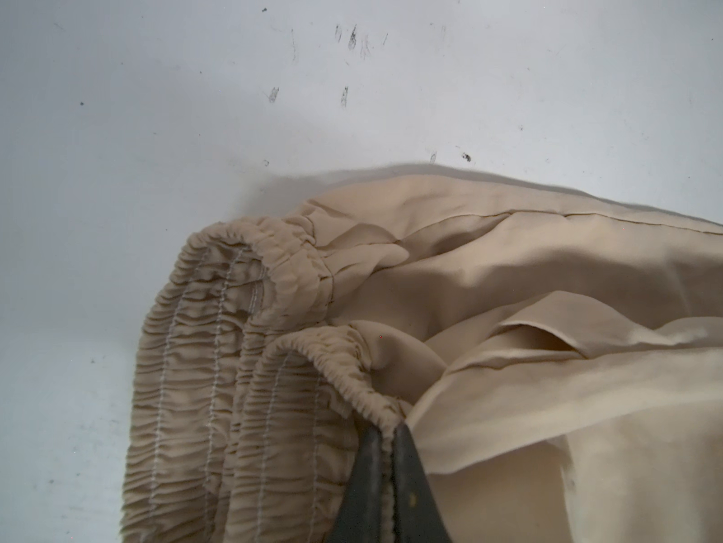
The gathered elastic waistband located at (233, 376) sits 0.139m from the camera.
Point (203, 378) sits 0.136m from the camera.
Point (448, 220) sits 0.176m from the camera.
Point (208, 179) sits 0.163m from the camera.
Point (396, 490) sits 0.066m from the camera.
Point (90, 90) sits 0.158m from the camera.
